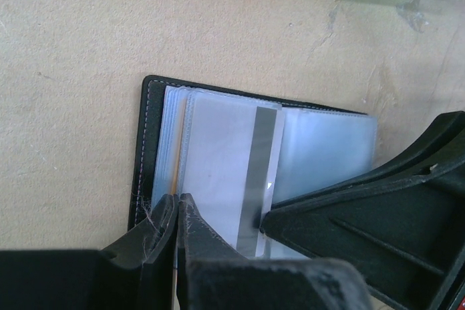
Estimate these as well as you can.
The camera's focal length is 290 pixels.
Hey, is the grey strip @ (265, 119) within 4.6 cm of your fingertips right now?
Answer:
No.
